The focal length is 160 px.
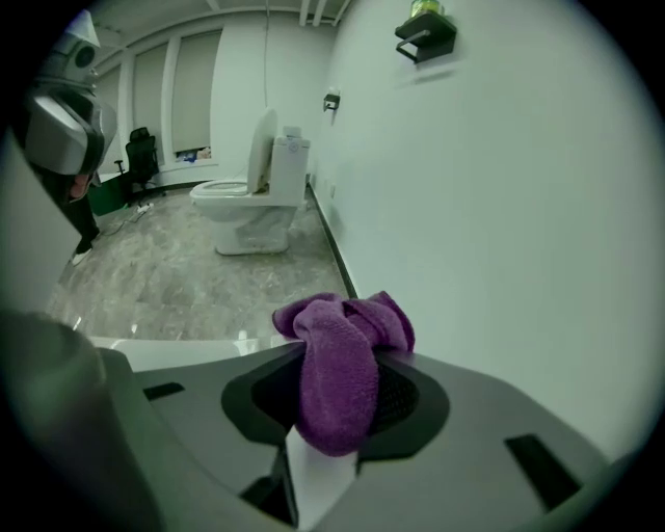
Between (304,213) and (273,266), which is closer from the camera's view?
(273,266)

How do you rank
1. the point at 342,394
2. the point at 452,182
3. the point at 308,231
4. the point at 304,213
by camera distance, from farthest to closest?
the point at 304,213
the point at 308,231
the point at 452,182
the point at 342,394

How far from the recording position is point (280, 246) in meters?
1.040

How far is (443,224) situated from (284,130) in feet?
2.409

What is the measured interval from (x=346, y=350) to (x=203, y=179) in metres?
3.125

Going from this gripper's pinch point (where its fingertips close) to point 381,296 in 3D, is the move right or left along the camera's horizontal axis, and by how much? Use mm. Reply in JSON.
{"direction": "right", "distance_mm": 40}

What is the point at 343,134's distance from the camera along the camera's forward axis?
2.908ft

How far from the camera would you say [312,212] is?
1.621 metres

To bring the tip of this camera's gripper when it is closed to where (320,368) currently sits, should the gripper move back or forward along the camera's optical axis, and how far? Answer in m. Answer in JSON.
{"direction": "back", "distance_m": 0.033}

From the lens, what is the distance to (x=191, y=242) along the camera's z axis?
3.115 feet

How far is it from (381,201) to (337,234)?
536mm

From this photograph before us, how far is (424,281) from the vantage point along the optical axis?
0.375 m

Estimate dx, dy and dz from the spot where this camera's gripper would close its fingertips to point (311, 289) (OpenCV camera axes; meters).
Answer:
(-0.126, 0.073, 0.753)

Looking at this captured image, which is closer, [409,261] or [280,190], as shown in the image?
[409,261]

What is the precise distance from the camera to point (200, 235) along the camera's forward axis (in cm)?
102.7

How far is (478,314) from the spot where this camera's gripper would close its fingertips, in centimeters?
31.0

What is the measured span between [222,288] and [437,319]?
0.944m

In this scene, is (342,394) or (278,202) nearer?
(342,394)

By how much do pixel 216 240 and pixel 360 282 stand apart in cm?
92.5

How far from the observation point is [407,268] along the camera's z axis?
43.7cm

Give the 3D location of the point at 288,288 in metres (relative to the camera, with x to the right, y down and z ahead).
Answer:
(-0.256, 0.118, 0.833)

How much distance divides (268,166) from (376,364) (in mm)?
909

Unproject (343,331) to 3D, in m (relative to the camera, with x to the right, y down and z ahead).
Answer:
(0.004, 0.036, 0.083)

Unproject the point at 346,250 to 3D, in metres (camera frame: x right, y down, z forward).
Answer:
(0.065, -0.092, 0.914)

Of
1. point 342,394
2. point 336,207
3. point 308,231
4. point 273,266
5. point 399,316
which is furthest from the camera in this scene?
point 308,231

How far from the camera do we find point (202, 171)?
180.6 centimetres

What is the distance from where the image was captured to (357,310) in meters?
0.099
